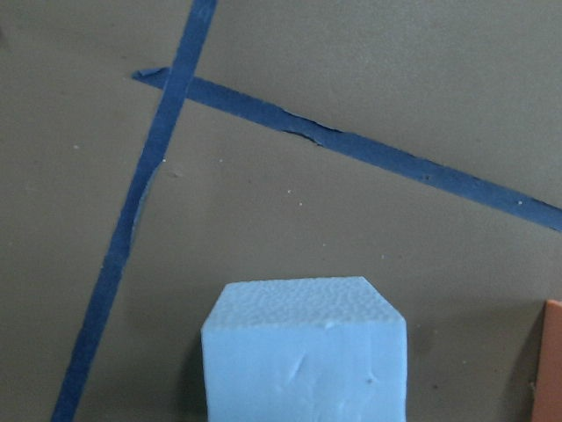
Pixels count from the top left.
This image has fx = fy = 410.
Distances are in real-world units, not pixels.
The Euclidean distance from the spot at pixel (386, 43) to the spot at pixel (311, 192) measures 7 centimetres.
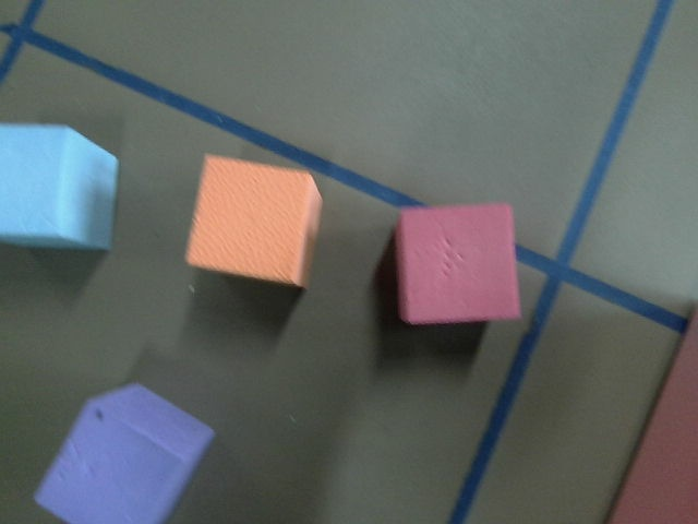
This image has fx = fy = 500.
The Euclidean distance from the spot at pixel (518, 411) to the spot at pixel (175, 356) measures 22 centimetres.
